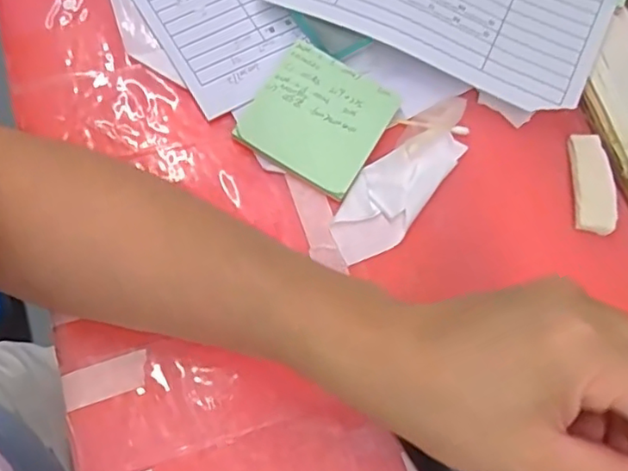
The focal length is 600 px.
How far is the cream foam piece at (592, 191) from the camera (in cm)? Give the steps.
Edges: (589, 134), (599, 235)
Physical size: about 6.1 cm
Apparent size = sqrt((599 - 589)^2 + (235 - 134)^2) = 101 px
Distance = focal length * physical size / apparent size = 600 * 6.1 / 101 = 36.2 cm
